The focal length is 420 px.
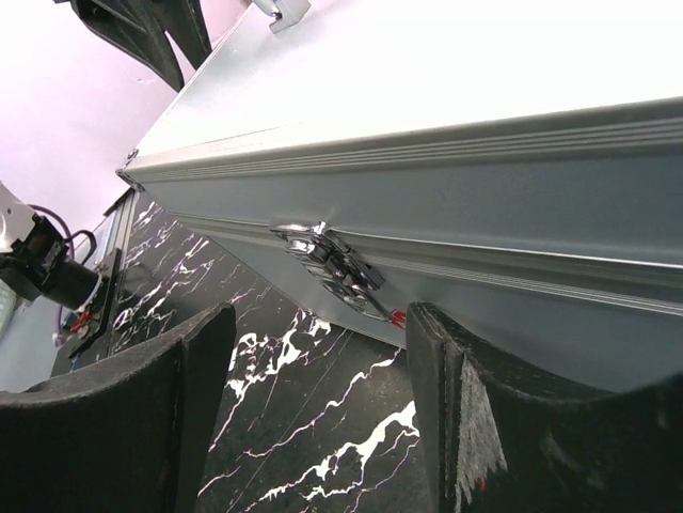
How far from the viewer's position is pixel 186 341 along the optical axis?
0.102 meters

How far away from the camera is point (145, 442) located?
8.0cm

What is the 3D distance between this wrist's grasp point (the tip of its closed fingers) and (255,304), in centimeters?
22.5

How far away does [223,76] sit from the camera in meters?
0.183

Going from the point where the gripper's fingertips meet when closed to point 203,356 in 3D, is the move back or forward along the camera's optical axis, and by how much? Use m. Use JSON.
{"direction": "back", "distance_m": 0.035}

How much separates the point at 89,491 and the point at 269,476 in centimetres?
21.1

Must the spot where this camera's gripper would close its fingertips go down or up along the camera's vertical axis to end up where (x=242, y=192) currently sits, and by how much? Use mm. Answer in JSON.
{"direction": "up", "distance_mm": 41}

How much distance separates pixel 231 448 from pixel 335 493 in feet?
0.319

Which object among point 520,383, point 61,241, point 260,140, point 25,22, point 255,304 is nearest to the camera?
point 520,383

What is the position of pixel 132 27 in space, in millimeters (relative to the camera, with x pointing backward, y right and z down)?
(-249, -126, -140)

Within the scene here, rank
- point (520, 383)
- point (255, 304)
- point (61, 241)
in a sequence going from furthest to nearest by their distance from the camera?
point (61, 241)
point (255, 304)
point (520, 383)

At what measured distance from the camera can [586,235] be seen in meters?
0.076

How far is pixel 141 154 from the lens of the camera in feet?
0.621

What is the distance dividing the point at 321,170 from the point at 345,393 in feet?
0.588

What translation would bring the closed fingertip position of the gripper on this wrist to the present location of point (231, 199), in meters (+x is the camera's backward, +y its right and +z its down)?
(-0.010, -0.034, -0.040)

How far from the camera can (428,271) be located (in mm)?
123

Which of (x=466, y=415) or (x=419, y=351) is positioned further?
(x=419, y=351)

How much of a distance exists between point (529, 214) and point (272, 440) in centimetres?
23.9

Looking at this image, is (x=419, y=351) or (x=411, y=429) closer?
(x=419, y=351)

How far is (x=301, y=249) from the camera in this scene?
0.452 ft

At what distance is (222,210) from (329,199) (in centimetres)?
7.3

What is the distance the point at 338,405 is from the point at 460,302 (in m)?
0.149

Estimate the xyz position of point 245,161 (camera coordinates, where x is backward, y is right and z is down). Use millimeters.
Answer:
(-125, -29, -29)

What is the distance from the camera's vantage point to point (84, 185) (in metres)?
0.823

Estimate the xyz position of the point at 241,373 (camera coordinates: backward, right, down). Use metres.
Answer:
(-0.323, -0.077, 0.087)

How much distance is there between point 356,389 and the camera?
0.820ft

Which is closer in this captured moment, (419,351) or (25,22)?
(419,351)
